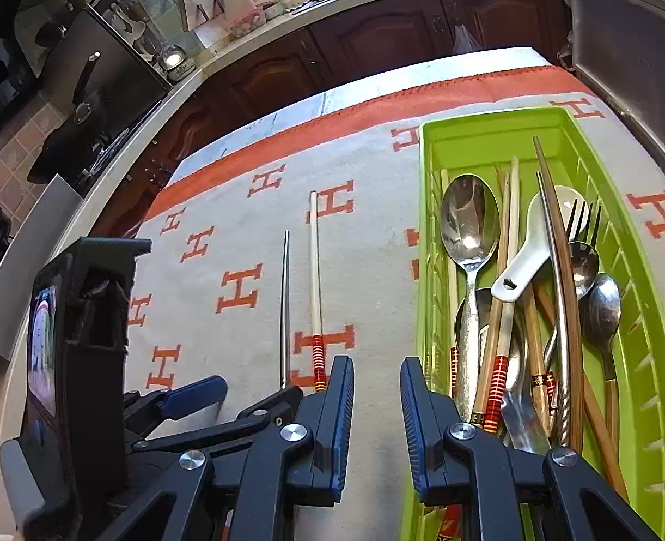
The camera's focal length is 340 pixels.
**Question:** please estimate depth for the green tray located at (654,349)
I need it in centimetres. Roughly is fine. Answer in JSON.
**Answer:** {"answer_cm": 9}

**Question:** please estimate depth for the point at (222,144)
I need it in centimetres. Roughly is fine. Answer in JSON.
**Answer:** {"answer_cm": 56}

**Question:** please estimate depth for the white ceramic spoon located at (535,251)
I need it in centimetres. Roughly is fine. Answer in JSON.
**Answer:** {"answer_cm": 16}

**Question:** please estimate depth for the point at (98,258)
I need it in centimetres. Roughly is fine. Answer in JSON.
**Answer:** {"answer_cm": 9}

**Question:** please estimate depth for the point at (572,441)
I need it in centimetres. Roughly is fine. Answer in JSON.
**Answer:** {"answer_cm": 11}

**Question:** please estimate depth for the point at (535,199)
I need it in centimetres. Roughly is fine. Answer in JSON.
**Answer:** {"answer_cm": 19}

**Question:** Tell me whether the point at (229,382) is closer to the camera than the point at (440,385). Answer in JSON.
**Answer:** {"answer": false}

